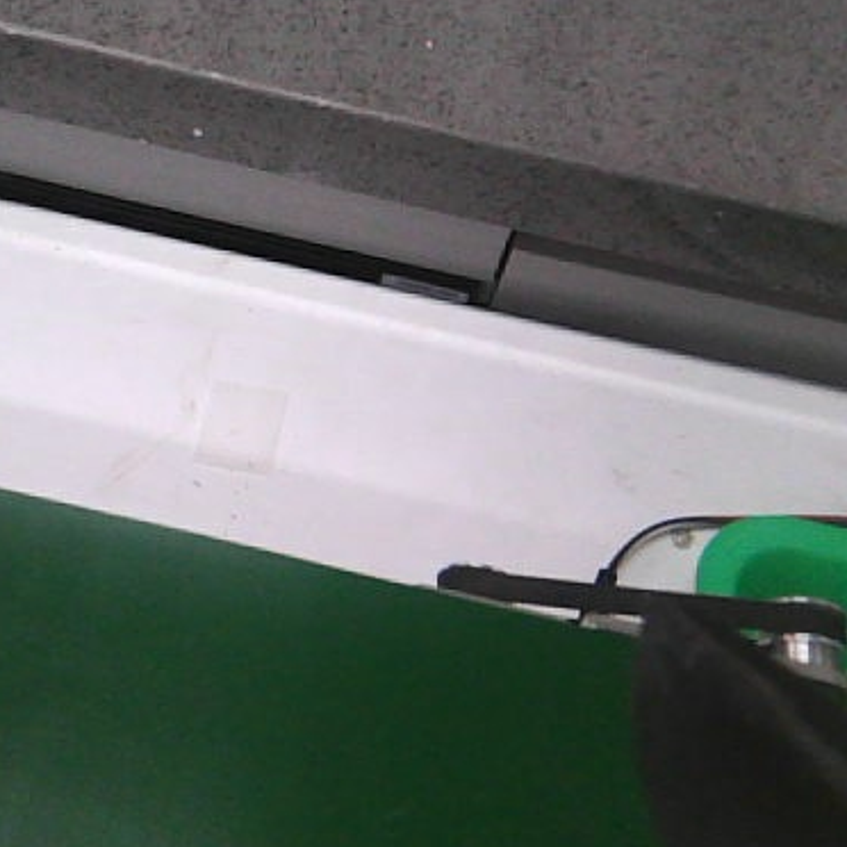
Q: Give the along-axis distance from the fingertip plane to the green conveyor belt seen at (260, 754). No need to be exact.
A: 14 centimetres
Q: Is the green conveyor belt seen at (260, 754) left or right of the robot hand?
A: left
